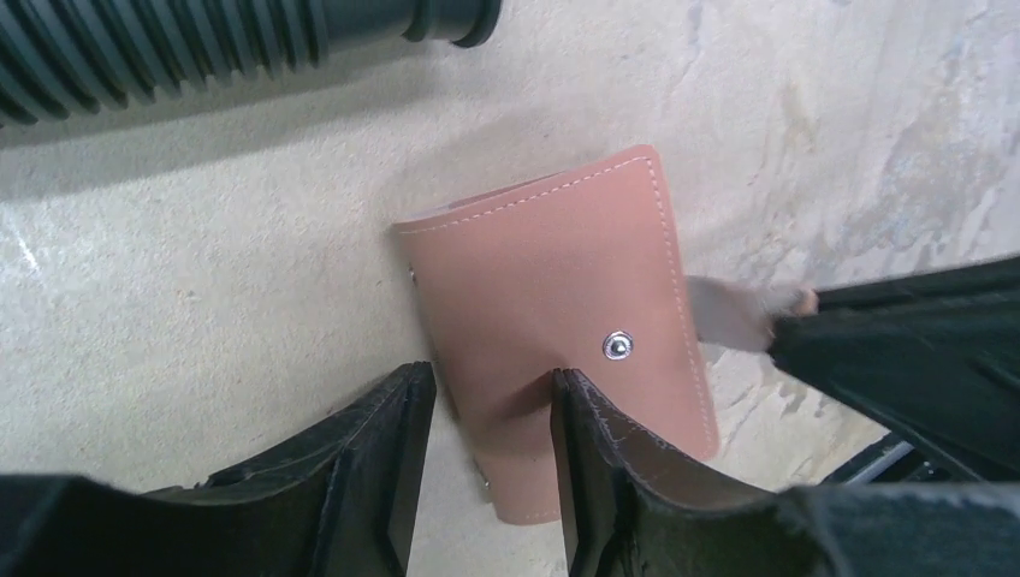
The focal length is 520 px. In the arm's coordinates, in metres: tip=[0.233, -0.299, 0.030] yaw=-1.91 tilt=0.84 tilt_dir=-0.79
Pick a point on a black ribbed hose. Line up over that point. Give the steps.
Black ribbed hose: pixel (182, 49)
Spot straight below the gripper: (490, 377)
Error right in the picture: about -0.069 m
Error up in the picture: about 0.072 m
Picture right, in the arm's axes = (cos(yaw), sin(yaw)) = (cos(-1.91), sin(-1.91)) = (-0.333, -0.943)
Picture up, in the arm's axes = (-sin(yaw), cos(yaw)) = (0.943, -0.333)
Move = error right * picture right + error up * picture up = -0.069 * (-0.333, -0.943) + 0.072 * (0.943, -0.333) = (0.091, 0.041) m
New position = tip + move = (0.233, -0.299) + (0.091, 0.041) = (0.324, -0.258) m
Distance to move = sqrt(0.091^2 + 0.041^2) = 0.100 m
Lined up before moving (within 0.02 m)? 0.100 >= 0.02, so no
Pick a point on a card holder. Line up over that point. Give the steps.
Card holder: pixel (555, 302)
Spot straight below the gripper: (490, 377)
Error right in the picture: about 0.015 m
Error up in the picture: about 0.022 m
Picture right, in the arm's axes = (cos(yaw), sin(yaw)) = (cos(-1.91), sin(-1.91)) = (-0.333, -0.943)
Picture up, in the arm's axes = (-sin(yaw), cos(yaw)) = (0.943, -0.333)
Move = error right * picture right + error up * picture up = 0.015 * (-0.333, -0.943) + 0.022 * (0.943, -0.333) = (0.016, -0.021) m
New position = tip + move = (0.233, -0.299) + (0.016, -0.021) = (0.249, -0.320) m
Distance to move = sqrt(0.016^2 + (-0.021)^2) = 0.026 m
Lined up before moving (within 0.02 m)? 0.026 >= 0.02, so no
